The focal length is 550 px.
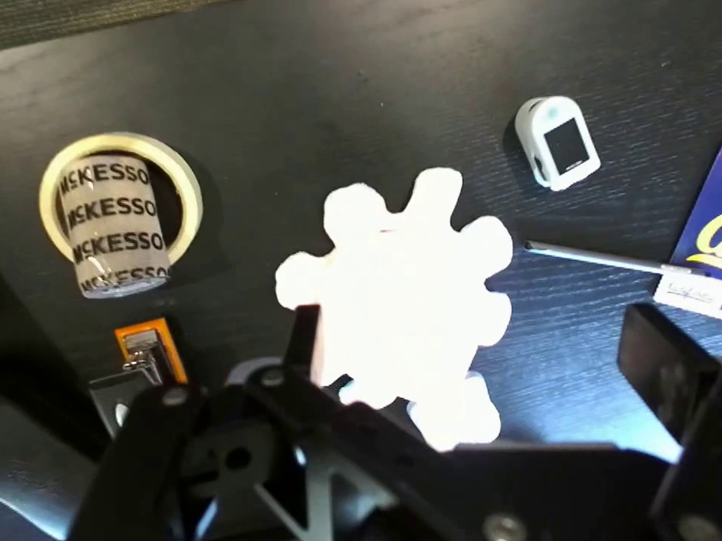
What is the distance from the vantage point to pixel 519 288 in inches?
17.00

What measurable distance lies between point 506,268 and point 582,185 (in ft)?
0.276

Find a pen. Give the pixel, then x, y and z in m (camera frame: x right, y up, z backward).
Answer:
(598, 258), at (0.184, 0.009, -0.424)

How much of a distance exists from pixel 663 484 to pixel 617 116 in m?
0.383

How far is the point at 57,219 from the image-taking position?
35.1 cm

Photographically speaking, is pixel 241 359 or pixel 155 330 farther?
pixel 241 359

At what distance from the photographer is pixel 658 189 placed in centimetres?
42.3

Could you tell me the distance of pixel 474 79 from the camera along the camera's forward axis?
14.96 inches

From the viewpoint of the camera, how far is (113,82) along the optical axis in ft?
1.158

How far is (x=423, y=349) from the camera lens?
41.0 centimetres

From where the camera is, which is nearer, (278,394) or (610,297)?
(278,394)

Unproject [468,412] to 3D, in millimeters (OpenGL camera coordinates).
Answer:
(84, -111, -429)

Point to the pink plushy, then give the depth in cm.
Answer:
(406, 300), 39.8 cm

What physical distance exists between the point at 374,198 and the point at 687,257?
0.262 m

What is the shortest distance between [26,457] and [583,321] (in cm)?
42.8

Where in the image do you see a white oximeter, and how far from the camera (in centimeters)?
[559,143], 36.5 centimeters

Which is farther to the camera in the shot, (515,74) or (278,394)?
(515,74)

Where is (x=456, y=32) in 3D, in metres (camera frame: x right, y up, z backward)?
(0.064, 0.160, -0.370)

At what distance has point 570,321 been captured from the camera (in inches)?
17.56

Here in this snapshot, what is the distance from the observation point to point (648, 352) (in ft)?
0.475
